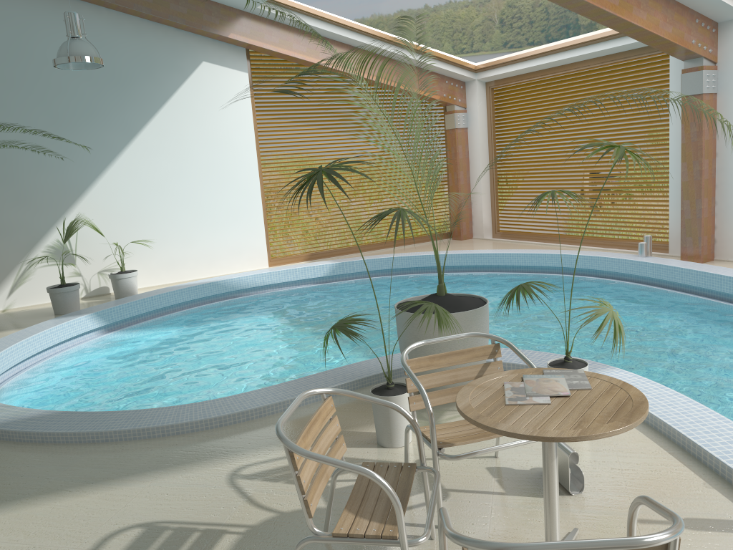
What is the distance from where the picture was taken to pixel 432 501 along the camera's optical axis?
2439 mm

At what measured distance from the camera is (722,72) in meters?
8.11

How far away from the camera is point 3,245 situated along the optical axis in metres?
8.90

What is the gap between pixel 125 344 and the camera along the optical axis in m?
7.63

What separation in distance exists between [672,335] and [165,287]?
681 cm

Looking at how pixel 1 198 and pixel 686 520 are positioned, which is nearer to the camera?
pixel 686 520

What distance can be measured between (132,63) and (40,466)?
7.28 metres

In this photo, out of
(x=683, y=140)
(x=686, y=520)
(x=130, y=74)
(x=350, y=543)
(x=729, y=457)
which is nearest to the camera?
(x=350, y=543)

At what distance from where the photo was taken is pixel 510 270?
33.8ft

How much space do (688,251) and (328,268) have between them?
5355mm

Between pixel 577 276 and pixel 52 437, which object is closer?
pixel 52 437

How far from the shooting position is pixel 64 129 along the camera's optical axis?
9.13 metres

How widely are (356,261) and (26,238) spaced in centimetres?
495

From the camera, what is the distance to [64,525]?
124 inches

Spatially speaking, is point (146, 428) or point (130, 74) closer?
point (146, 428)

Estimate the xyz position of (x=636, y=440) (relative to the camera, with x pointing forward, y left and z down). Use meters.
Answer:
(3.58, -1.53, 0.93)

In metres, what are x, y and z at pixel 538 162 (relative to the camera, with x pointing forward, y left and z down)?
(11.67, -3.17, -2.07)

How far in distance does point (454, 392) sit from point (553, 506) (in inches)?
34.5

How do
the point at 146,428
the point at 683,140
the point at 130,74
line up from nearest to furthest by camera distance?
the point at 146,428
the point at 683,140
the point at 130,74

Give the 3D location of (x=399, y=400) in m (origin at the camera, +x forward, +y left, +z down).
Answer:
(3.66, -0.19, 0.72)

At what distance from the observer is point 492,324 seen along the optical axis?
23.8ft

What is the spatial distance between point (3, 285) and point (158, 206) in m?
2.43

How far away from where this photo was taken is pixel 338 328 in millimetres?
3693
